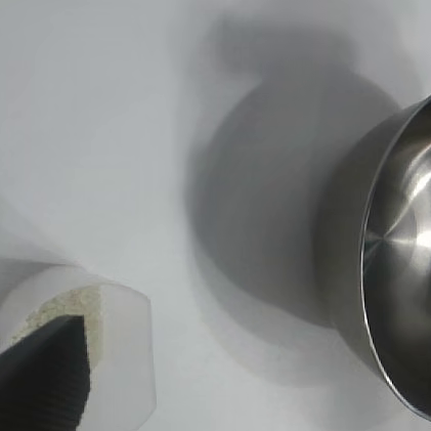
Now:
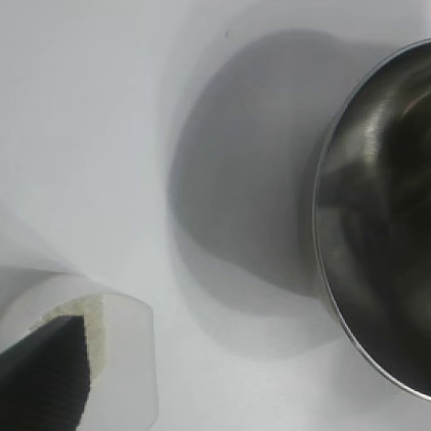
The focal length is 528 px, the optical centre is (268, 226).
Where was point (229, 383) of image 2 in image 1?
[227, 375]
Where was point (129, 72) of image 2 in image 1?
[126, 62]
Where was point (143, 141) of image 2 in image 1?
[141, 132]
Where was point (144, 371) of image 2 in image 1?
[142, 362]
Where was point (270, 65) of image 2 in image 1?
[269, 55]
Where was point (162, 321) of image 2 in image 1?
[159, 313]
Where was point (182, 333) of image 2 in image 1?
[180, 324]
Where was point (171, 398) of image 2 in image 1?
[169, 390]
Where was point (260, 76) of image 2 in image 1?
[258, 66]
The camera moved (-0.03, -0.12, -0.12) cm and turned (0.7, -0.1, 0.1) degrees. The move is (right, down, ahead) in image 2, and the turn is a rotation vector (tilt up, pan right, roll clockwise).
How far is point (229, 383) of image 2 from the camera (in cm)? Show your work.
Same point in image 1: (227, 375)
Lens distortion: small
With the camera's turn undone = (227, 375) rotated by (-0.7, 0.1, -0.1) degrees = (228, 382)
Disparity in x = 228 - 229 = -1 px, too small to triangulate
Depth ≈ 35.5 cm
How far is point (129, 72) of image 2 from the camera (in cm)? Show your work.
Same point in image 1: (126, 62)
Lens distortion: small
With the camera's turn undone = (126, 62) rotated by (-0.7, 0.1, -0.1) degrees = (127, 69)
Disparity in y = 69 - 72 = -3 px, too small to triangulate
Depth ≈ 31.1 cm
